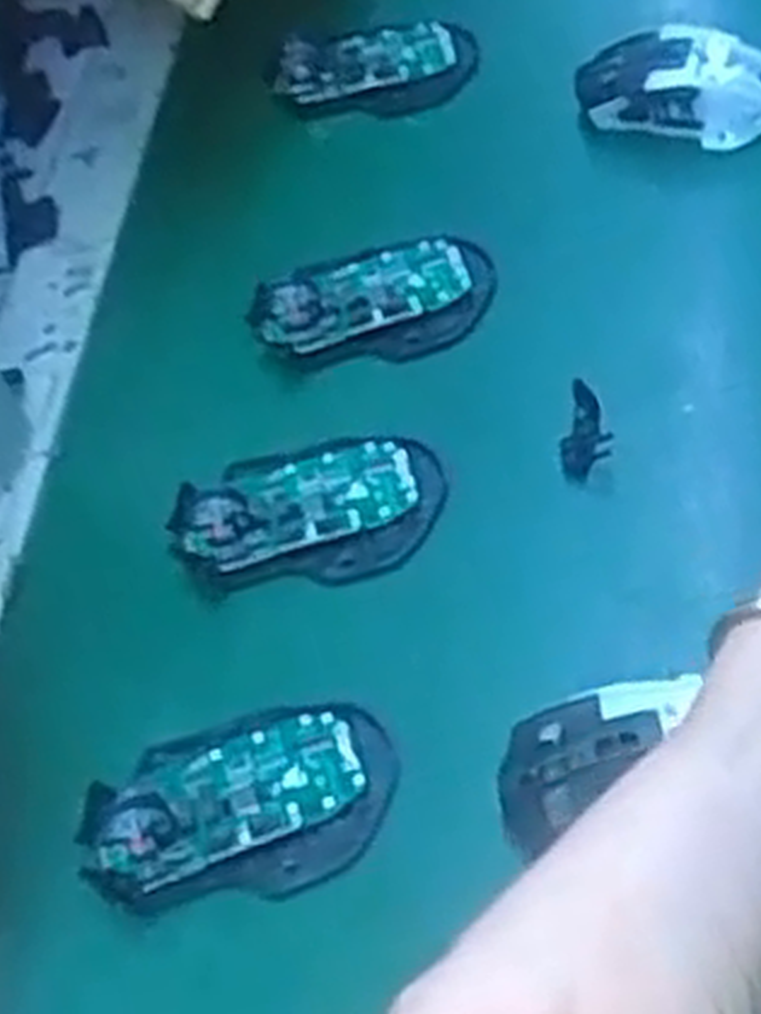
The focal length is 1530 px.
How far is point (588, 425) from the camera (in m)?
0.68
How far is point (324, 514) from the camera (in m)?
0.65
